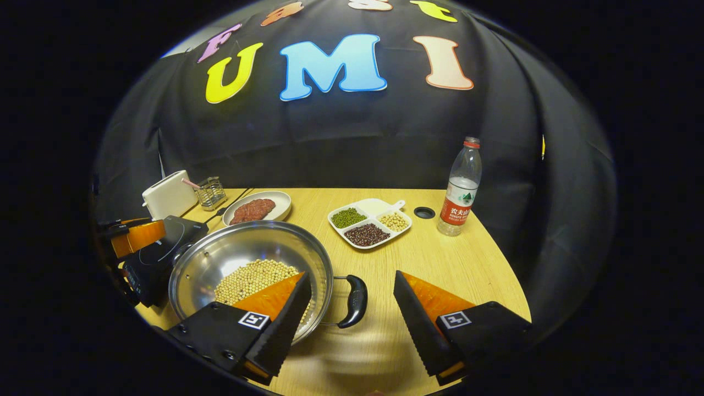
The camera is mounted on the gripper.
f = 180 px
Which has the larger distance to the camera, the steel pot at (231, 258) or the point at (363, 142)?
The point at (363, 142).
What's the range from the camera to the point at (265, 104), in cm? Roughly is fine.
48 centimetres.
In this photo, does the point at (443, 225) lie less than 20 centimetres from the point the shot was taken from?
No.
